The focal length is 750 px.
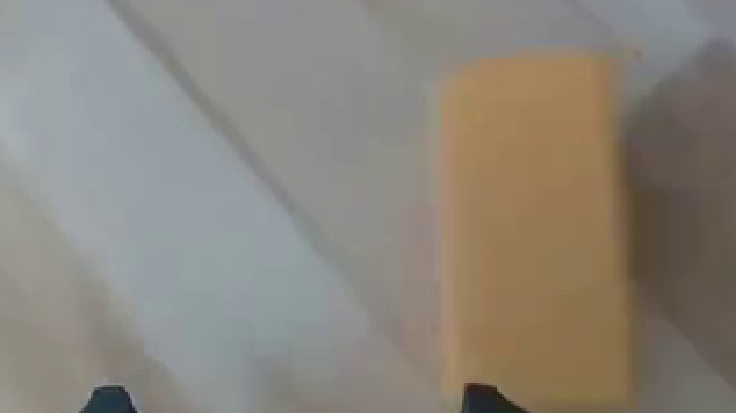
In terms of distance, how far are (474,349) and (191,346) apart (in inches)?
2.47

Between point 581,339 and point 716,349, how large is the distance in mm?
37

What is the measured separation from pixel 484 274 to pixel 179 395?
0.071 m

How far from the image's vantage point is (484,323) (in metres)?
0.139

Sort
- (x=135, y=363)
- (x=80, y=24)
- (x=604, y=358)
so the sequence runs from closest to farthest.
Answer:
(x=604, y=358) < (x=135, y=363) < (x=80, y=24)

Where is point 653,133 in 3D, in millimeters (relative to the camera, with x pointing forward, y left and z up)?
(170, -57, 14)

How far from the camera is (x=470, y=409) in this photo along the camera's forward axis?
101 mm

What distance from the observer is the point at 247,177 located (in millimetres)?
171

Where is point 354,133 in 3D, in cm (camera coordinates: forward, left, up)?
(17.2, 0.4, 1.6)

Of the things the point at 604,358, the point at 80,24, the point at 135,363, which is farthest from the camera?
the point at 80,24

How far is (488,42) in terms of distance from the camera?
17.6 centimetres

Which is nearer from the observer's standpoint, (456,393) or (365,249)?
(456,393)

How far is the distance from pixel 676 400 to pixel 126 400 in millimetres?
111

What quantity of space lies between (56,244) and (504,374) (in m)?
0.104

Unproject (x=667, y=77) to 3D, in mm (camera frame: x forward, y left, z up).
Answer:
(172, -60, 26)

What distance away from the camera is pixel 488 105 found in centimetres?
14.6

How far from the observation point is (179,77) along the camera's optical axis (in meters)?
0.177

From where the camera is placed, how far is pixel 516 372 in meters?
0.137

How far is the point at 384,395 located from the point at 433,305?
0.071ft

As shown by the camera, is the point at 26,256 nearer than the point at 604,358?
No

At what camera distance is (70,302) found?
165mm

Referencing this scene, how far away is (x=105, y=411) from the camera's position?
91 millimetres
